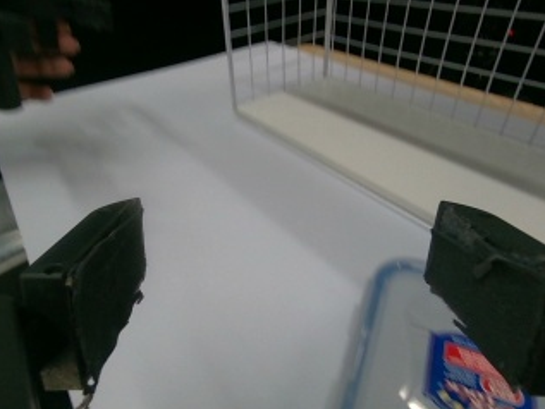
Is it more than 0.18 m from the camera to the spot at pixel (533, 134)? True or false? True.
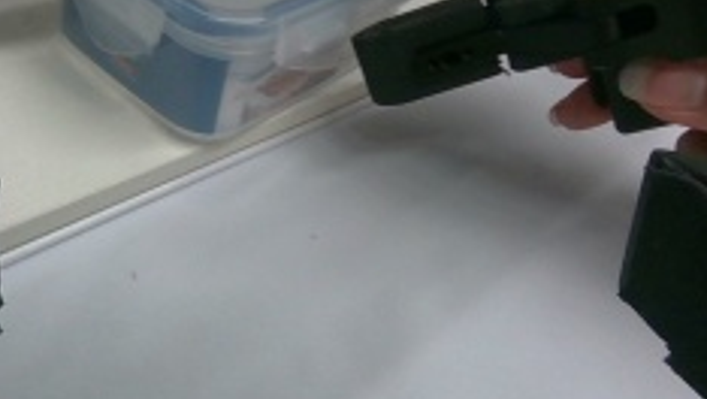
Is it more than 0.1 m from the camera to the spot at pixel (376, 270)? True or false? True.
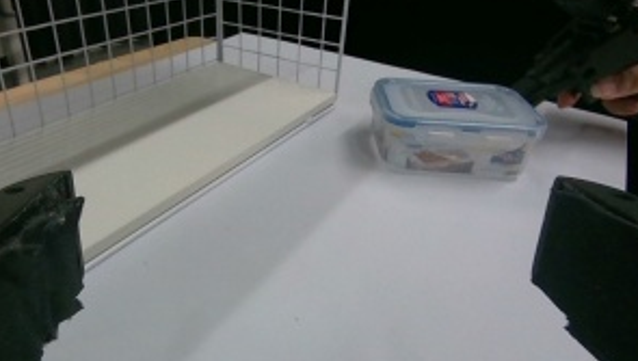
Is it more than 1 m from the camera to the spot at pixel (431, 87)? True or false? False.
